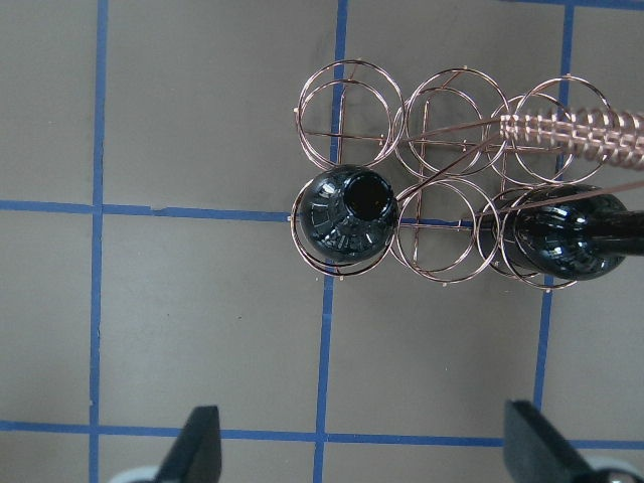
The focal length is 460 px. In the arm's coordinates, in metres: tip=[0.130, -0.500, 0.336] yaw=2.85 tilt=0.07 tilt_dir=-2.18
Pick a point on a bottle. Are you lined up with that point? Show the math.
Bottle: pixel (347, 211)
Spot straight below the gripper: (330, 288)
Offset right in the picture ≈ 0.002 m
Offset up in the picture ≈ 0.073 m
Picture right, in the arm's axes = (cos(yaw), sin(yaw)) = (cos(2.85), sin(2.85)) = (-0.958, 0.287)
Picture up, in the arm's axes = (-sin(yaw), cos(yaw)) = (-0.287, -0.958)
Move = offset right × picture right + offset up × picture up = 0.002 × (-0.958, 0.287) + 0.073 × (-0.287, -0.958) = (-0.023, -0.069) m
New position = tip + move = (0.130, -0.500) + (-0.023, -0.069) = (0.107, -0.569) m
Distance to move = √((-0.023)² + (-0.069)²) = 0.073 m
Lined up (within 0.02 m)? 0.073 ≥ 0.02, so no
